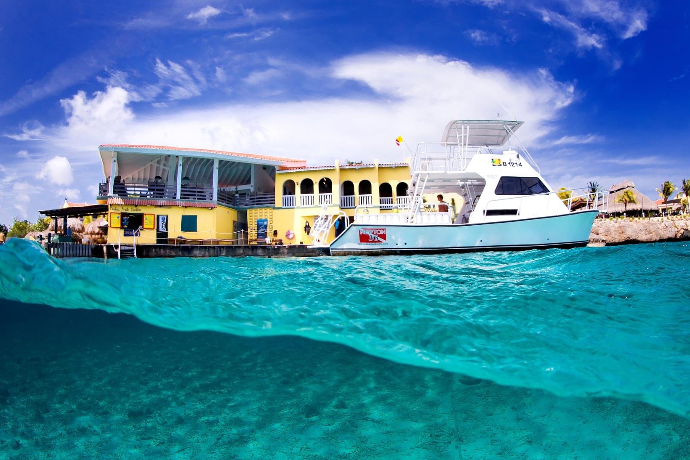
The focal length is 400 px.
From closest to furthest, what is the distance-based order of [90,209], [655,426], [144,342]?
[655,426] → [144,342] → [90,209]

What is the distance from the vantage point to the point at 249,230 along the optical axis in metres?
26.5

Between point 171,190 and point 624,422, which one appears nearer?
point 624,422

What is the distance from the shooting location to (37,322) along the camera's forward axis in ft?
21.6

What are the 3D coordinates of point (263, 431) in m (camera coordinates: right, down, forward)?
(-0.90, 2.23, 4.40)

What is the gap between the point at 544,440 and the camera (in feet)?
13.9

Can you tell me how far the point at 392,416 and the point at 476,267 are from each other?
6.15 m

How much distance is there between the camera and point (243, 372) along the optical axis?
5938 millimetres

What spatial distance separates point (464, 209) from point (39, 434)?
57.5 feet

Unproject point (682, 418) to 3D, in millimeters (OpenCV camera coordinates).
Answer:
(3798, 2118, 4413)

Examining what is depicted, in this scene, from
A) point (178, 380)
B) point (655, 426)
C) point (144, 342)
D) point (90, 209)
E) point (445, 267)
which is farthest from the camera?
point (90, 209)

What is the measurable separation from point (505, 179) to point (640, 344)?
13133mm

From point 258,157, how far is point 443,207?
13.4 metres

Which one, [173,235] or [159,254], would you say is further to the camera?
[173,235]

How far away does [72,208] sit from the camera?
21763 mm

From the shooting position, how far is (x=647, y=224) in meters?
32.5

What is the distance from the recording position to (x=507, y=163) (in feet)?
56.5

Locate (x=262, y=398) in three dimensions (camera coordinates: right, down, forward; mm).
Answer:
(-1071, 2181, 5153)

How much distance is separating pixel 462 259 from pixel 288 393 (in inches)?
348

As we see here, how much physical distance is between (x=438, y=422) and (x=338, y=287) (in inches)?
105

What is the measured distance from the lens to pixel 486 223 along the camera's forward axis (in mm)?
15819

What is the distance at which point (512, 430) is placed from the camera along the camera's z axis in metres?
4.39

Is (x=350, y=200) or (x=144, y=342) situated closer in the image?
(x=144, y=342)
